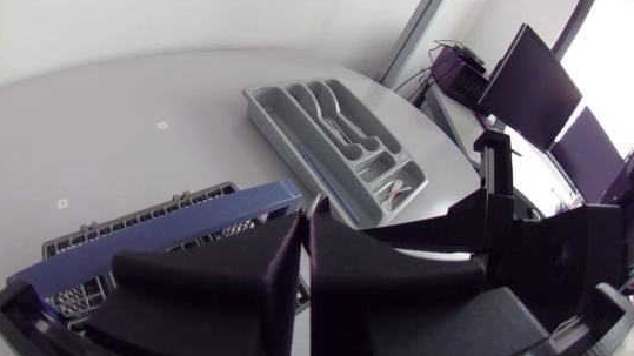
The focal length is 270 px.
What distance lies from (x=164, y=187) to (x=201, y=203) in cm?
27.2

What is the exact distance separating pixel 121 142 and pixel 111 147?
0.022 m

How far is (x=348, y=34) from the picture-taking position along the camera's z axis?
0.942m

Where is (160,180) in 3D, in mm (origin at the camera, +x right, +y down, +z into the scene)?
(-237, 9, 357)

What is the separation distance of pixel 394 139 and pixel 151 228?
563mm

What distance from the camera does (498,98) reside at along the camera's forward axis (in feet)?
3.127

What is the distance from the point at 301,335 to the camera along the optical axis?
0.305 metres

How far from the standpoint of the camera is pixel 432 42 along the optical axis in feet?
4.426

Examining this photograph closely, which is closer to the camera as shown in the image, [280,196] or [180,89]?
[280,196]

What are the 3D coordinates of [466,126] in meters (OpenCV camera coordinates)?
(0.659, -0.211, 1.027)

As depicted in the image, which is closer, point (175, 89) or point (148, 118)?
point (148, 118)

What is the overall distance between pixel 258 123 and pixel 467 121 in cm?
101.3

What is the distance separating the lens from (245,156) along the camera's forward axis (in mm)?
455

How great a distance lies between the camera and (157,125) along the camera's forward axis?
1.354 ft

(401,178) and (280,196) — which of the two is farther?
(401,178)

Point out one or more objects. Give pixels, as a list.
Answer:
- drawer organizer (335, 143)

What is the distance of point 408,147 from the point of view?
27.41 inches

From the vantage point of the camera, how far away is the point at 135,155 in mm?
359
